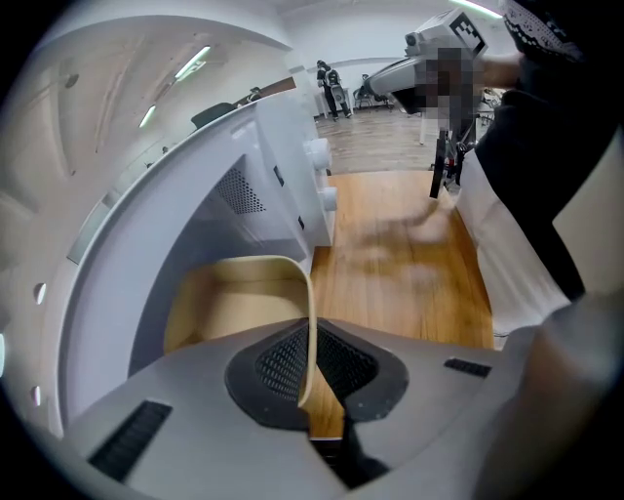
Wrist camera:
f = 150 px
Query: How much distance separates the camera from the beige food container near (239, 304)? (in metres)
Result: approximately 0.153 metres
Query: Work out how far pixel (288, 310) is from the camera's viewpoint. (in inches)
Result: approximately 5.6 inches
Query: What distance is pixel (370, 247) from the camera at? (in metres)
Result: approximately 0.270 metres
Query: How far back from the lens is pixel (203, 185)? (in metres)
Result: approximately 0.074 metres
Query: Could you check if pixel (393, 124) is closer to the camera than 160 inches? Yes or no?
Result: yes
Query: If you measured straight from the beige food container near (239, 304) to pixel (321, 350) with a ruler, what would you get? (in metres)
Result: approximately 0.107 metres
